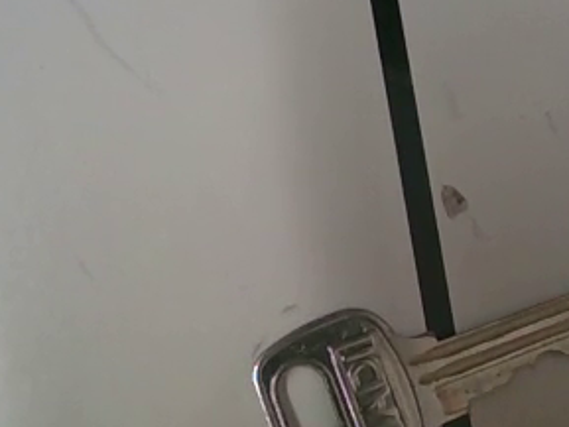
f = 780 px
Question: how far away is the spot at (48, 115) from the camera in this shot
Tell me briefly.
Answer: That's 0.102 m.

Question: Depth to the spot at (186, 243), please. Tell me briefly.
Answer: The camera is 0.102 m from the spot at (186, 243).

Question: Quick one: depth of the spot at (154, 164)? Tell me briefly.
Answer: Maybe 0.103 m.

Question: Report the depth value at the spot at (497, 311). Tell me briefly.
Answer: Estimated at 0.106 m.

Question: depth of the spot at (333, 142)
Tell me briefly.
Answer: Roughly 0.106 m from the viewpoint.

Question: The spot at (566, 333) from the spot at (186, 243), distance? Tell me briefly.
Answer: 0.054 m

Question: please estimate depth for the spot at (142, 111)
Tell me briefly.
Answer: Maybe 0.104 m.

Question: distance camera the spot at (566, 333)
Tell me briefly.
Answer: Somewhere near 0.106 m.

